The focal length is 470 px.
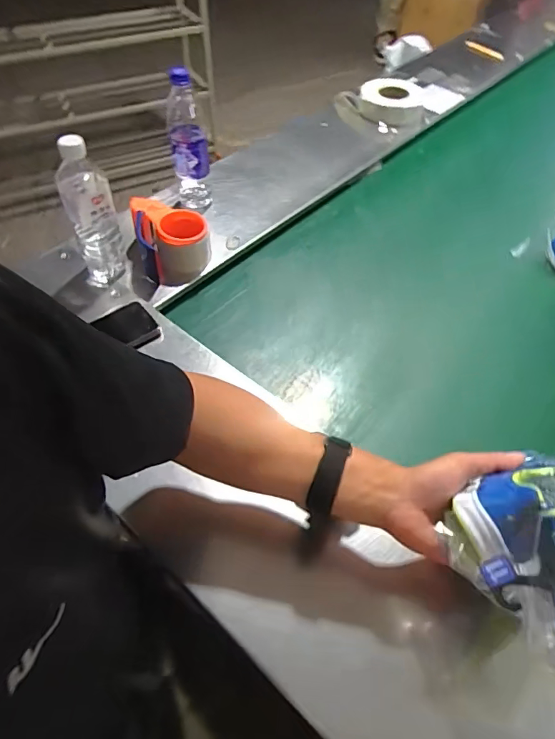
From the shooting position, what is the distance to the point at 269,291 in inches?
31.79

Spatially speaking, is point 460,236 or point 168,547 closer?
point 168,547

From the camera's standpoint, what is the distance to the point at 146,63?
5.915 feet

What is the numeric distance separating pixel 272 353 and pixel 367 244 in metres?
0.35

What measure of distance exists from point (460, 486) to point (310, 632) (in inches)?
8.06

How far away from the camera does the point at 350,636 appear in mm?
459

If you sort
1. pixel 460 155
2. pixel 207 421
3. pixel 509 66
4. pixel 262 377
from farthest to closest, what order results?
pixel 509 66, pixel 460 155, pixel 262 377, pixel 207 421

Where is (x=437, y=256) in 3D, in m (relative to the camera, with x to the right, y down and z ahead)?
(0.307, -0.216, 0.903)

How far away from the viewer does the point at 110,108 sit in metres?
1.91

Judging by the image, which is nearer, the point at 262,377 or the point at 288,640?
the point at 288,640

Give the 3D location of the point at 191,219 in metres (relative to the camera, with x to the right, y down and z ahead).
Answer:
(-0.142, -0.247, 0.777)

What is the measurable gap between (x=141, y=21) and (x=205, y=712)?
2.08 m

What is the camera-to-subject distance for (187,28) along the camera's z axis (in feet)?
5.78

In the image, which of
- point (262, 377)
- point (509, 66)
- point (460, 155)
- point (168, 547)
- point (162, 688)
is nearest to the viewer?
point (162, 688)

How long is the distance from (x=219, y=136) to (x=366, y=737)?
8.566 ft

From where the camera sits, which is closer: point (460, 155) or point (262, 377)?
point (262, 377)

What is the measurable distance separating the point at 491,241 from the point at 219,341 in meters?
0.58

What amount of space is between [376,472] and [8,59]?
198.0 centimetres

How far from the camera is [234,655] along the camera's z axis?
0.52m

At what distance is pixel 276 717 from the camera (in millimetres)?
484

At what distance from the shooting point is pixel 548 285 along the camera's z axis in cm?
84.4

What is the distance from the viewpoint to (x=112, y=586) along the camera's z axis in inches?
22.54

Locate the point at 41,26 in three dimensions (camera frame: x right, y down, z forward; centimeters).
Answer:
(-78.5, -113.9, 156.2)
